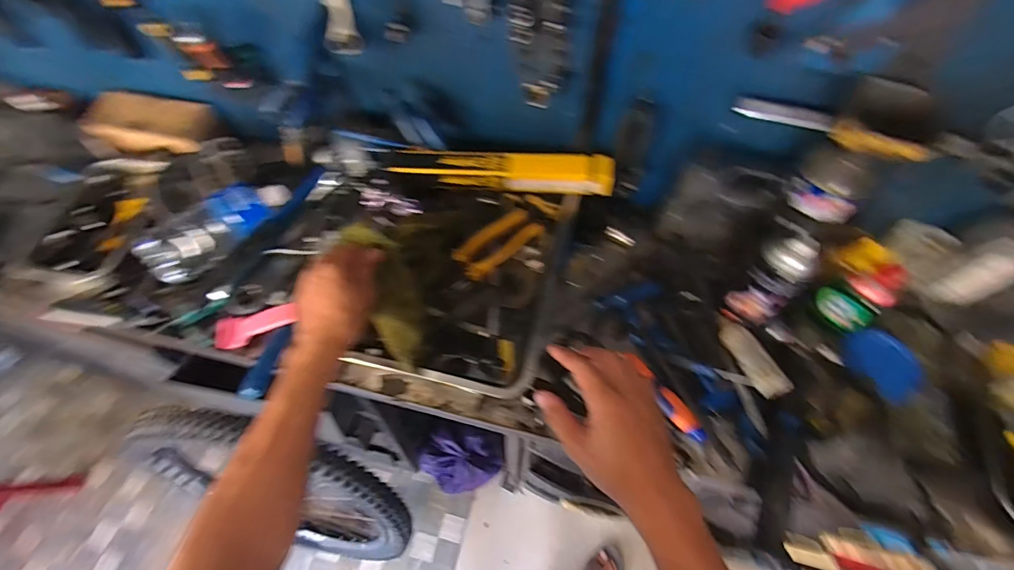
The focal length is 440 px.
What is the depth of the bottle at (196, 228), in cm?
69.8
